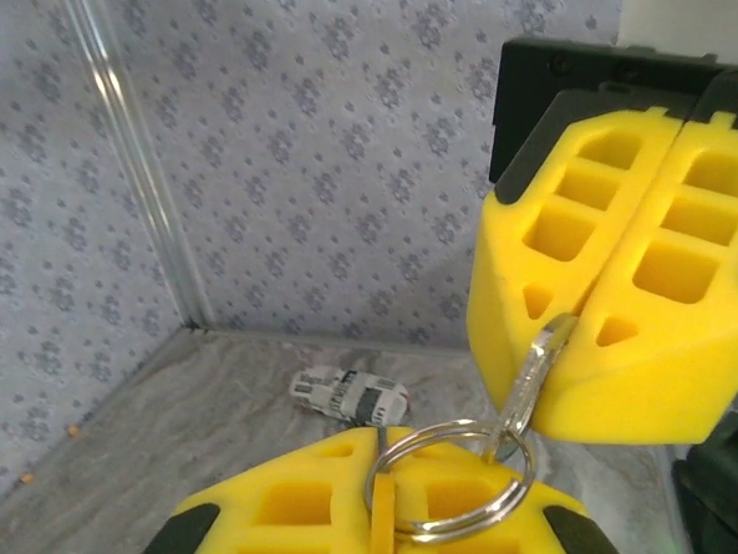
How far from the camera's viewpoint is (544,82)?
126mm

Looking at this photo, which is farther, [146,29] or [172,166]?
[172,166]

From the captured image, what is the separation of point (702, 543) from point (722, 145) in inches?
17.21

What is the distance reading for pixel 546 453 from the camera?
52.9 centimetres

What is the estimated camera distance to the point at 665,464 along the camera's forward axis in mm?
496

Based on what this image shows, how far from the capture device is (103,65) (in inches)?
27.41

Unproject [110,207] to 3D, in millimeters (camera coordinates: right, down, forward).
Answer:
(-395, -106, 744)

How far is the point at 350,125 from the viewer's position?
25.72 inches

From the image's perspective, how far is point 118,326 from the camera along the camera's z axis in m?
0.767

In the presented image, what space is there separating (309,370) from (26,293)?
0.378 meters

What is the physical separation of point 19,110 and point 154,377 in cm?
40.7

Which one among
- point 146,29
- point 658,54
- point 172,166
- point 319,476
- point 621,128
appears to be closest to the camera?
point 319,476

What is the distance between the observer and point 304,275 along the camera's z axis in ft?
2.654

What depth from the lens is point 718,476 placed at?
1.131 ft

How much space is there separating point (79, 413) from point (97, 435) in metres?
0.071

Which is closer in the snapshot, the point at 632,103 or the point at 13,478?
the point at 632,103

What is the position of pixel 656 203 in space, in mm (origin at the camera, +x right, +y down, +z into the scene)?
(50, -13, 84)

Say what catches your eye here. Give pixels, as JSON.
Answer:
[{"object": "silver keyring", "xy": [452, 481]}]
